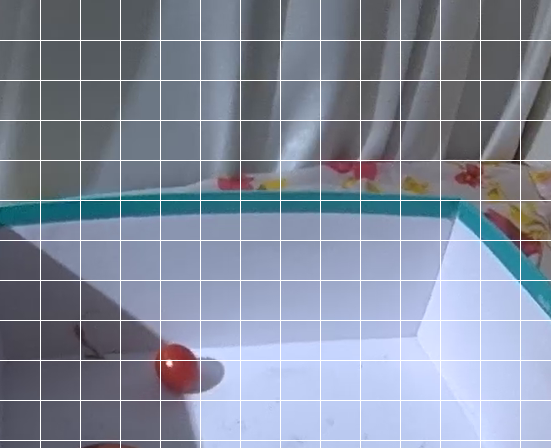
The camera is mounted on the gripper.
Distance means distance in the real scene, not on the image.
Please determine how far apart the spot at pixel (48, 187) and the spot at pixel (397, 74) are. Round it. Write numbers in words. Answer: thirty-six centimetres
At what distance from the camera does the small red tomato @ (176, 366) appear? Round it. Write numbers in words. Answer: thirty-six centimetres
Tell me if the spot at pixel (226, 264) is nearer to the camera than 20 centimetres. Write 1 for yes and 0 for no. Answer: 0
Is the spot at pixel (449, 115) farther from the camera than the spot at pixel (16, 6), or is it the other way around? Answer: the spot at pixel (449, 115)
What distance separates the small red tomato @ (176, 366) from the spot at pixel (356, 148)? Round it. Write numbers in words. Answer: thirty-eight centimetres
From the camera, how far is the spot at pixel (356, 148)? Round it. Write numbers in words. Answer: sixty-seven centimetres
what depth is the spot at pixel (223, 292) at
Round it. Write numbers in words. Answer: thirty-eight centimetres
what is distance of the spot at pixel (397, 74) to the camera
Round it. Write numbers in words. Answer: sixty-three centimetres
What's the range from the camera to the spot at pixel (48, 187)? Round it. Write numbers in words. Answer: fifty-two centimetres
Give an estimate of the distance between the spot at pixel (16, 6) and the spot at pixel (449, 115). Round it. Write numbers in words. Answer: forty-eight centimetres
